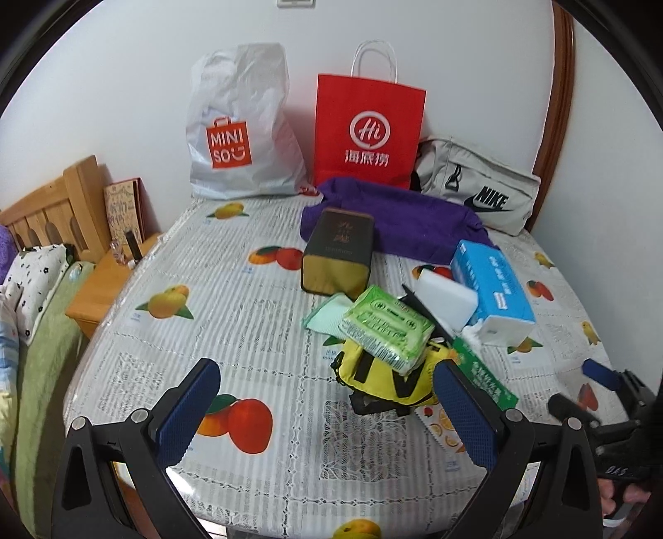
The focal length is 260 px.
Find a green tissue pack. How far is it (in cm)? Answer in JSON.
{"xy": [392, 332], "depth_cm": 21.0}
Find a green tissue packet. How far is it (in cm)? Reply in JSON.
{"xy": [473, 367], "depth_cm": 22.5}
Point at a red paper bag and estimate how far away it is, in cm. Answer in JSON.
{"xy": [367, 120], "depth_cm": 44.4}
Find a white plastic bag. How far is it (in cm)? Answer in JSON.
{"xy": [245, 150], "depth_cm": 40.6}
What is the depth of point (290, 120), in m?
0.534
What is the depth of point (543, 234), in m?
0.619
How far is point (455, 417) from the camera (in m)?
0.082
